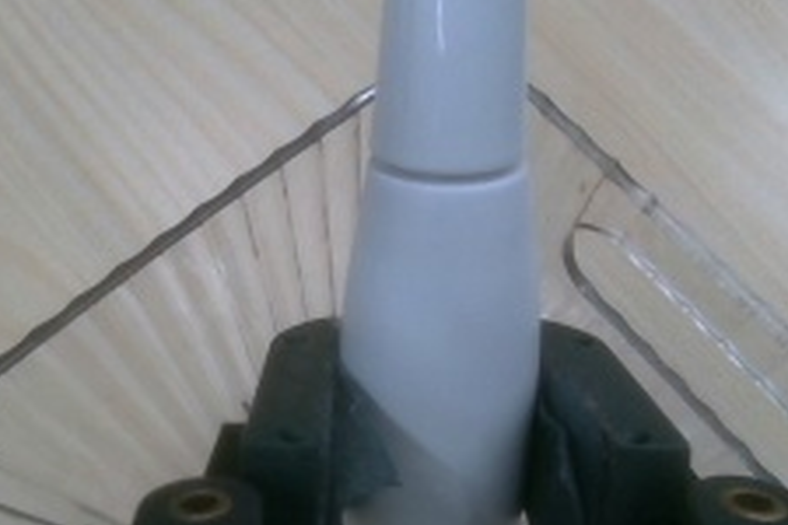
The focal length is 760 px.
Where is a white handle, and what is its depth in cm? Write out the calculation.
Location: (443, 260)
Endpoints: (341, 329), (537, 329)
Apparent size = 537 - 341 = 196 px
True size: about 2.2 cm
Distance from the camera = focal length * true size / apparent size = 760 * 2.2 / 196 = 8.5 cm
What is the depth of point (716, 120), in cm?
23.4
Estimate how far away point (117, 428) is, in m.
0.197
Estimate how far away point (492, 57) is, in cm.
7.3
